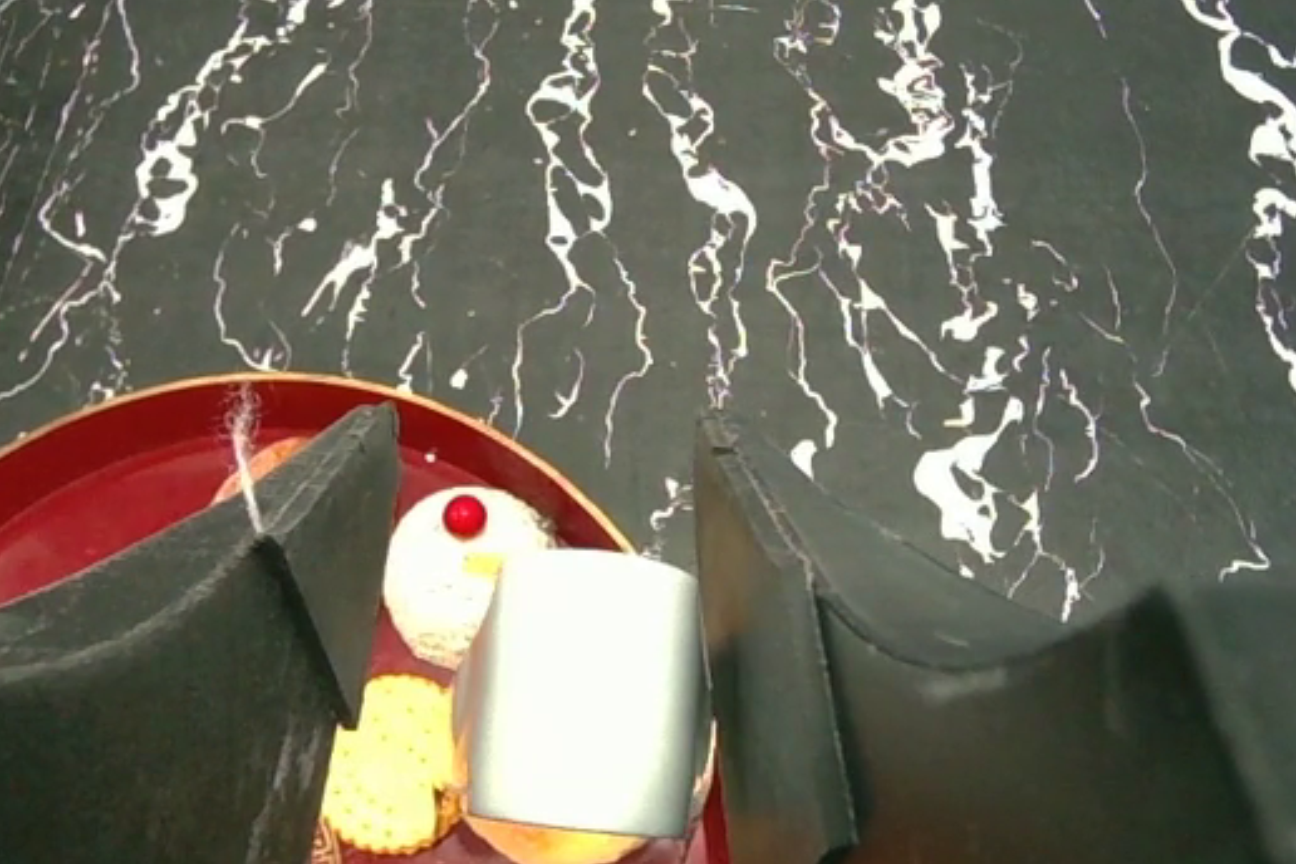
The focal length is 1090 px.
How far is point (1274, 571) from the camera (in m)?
0.346
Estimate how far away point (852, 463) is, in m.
0.368
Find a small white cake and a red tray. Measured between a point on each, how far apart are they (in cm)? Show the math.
Small white cake: pixel (455, 541), depth ≈ 32.1 cm
Red tray: pixel (94, 480), depth ≈ 36.8 cm
Offset in the image plane ≈ 12.9 cm
Depth offset = 36.8 − 32.1 = 4.7 cm
Total distance = √(offset in the image plane² + depth offset²) = √(12.9² + 4.7²) = 13.7 cm
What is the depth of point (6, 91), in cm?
45.8
